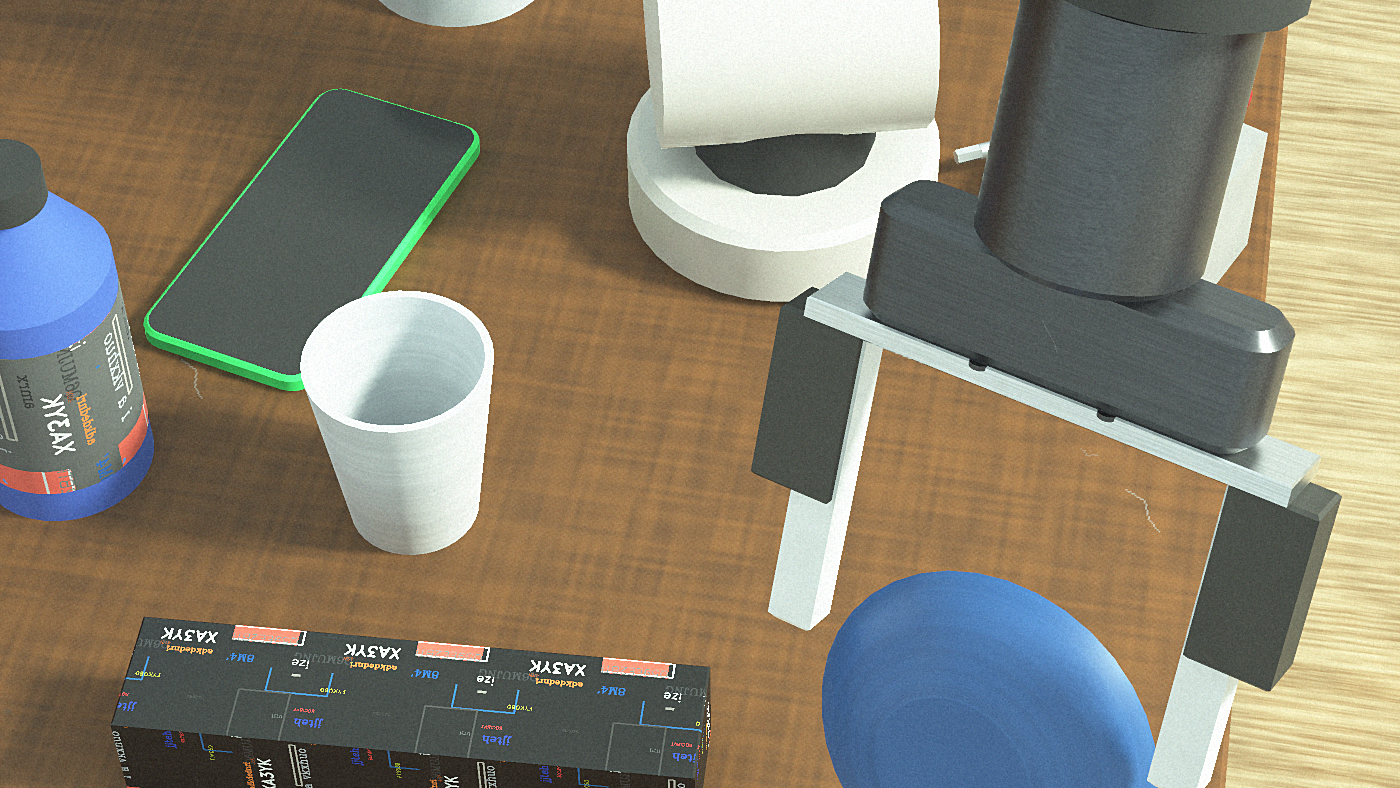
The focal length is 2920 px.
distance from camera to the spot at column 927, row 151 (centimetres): 111.8
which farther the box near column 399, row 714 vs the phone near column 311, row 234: phone
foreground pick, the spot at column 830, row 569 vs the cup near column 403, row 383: spot at column 830, row 569
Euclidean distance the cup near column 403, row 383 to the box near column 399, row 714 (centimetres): 14.4
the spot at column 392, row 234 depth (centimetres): 112.7
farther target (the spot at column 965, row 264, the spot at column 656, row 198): spot at column 656, row 198
